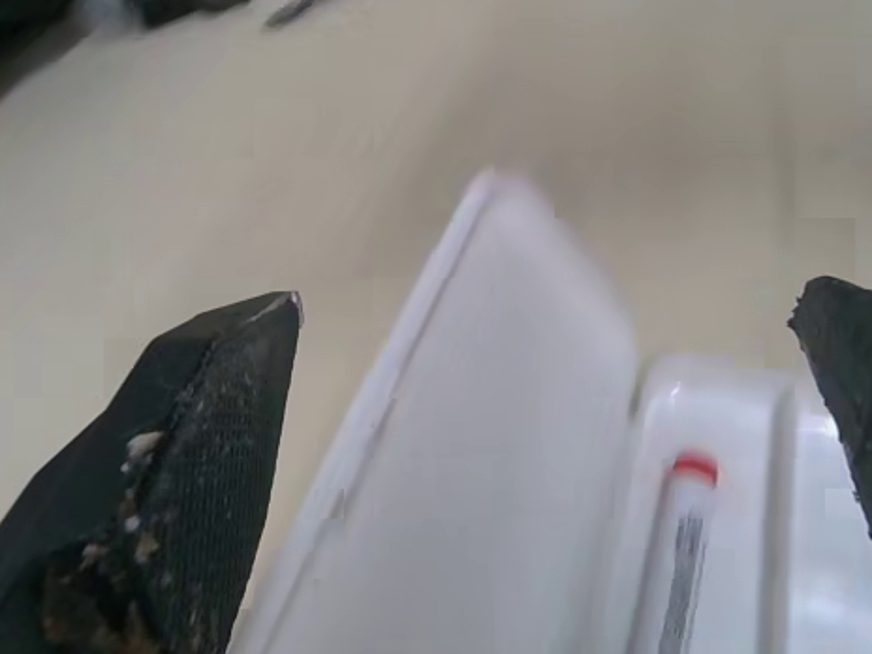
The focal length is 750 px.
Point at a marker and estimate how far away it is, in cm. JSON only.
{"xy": [668, 604], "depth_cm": 20.3}
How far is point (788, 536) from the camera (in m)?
0.21
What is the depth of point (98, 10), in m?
0.49
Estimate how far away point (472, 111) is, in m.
0.38
